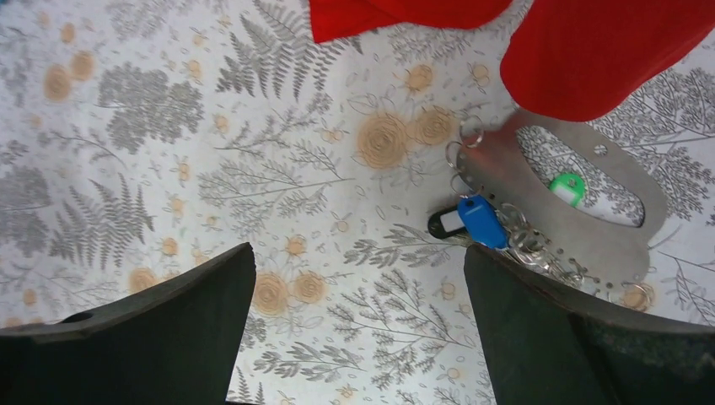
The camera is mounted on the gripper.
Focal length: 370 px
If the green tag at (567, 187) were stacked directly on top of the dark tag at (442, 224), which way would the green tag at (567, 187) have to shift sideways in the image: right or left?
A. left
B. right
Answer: A
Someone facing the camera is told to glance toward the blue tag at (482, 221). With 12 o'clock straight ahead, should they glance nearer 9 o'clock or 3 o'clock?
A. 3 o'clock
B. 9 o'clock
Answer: B
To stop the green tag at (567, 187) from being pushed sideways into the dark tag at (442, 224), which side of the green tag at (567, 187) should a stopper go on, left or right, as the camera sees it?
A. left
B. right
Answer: A
